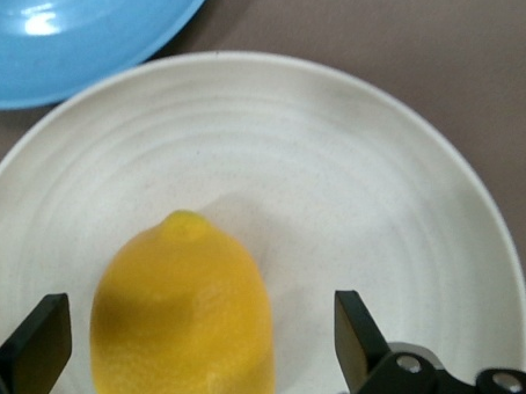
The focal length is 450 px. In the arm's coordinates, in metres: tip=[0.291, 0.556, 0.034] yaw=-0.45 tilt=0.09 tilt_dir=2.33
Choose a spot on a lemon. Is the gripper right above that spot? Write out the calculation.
Lemon: pixel (183, 327)
Where the gripper would land: (202, 299)
Offset right in the picture ≈ -0.003 m
Offset up in the picture ≈ 0.003 m
Picture right, in the arm's axes = (cos(yaw), sin(yaw)) = (cos(-0.45), sin(-0.45)) = (0.900, -0.435)
Picture up, in the arm's axes = (-sin(yaw), cos(yaw)) = (0.435, 0.900)
Move = offset right × picture right + offset up × picture up = -0.003 × (0.900, -0.435) + 0.003 × (0.435, 0.900) = (-0.001, 0.004) m
Target = tip + move = (0.291, 0.556) + (-0.001, 0.004) = (0.290, 0.560) m
Length of the move = √((-0.001)² + 0.004²) = 0.004 m
Lined up (within 0.02 m)? 0.004 < 0.02, so yes
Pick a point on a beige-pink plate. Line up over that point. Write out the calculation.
Beige-pink plate: pixel (345, 158)
Where the gripper would land: (202, 299)
Offset right in the picture ≈ 0.053 m
Offset up in the picture ≈ 0.050 m
Picture right, in the arm's axes = (cos(yaw), sin(yaw)) = (cos(-0.45), sin(-0.45)) = (0.900, -0.435)
Picture up, in the arm's axes = (-sin(yaw), cos(yaw)) = (0.435, 0.900)
Move = offset right × picture right + offset up × picture up = 0.053 × (0.900, -0.435) + 0.050 × (0.435, 0.900) = (0.069, 0.022) m
Target = tip + move = (0.291, 0.556) + (0.069, 0.022) = (0.360, 0.578) m
Length of the move = √(0.069² + 0.022²) = 0.072 m
Lined up to begin with (within 0.02 m)? 0.072 ≥ 0.02, so no
